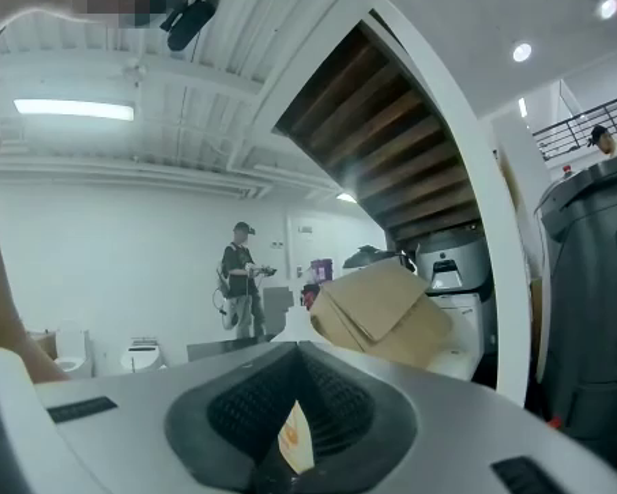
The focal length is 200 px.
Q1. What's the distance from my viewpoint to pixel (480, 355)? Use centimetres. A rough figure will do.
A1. 80

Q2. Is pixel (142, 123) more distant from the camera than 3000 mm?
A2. no

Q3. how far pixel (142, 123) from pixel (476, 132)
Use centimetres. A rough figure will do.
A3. 286

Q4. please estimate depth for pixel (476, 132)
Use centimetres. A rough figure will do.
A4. 52

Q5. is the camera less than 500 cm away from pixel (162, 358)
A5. yes

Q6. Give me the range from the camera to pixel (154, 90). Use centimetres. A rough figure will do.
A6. 135

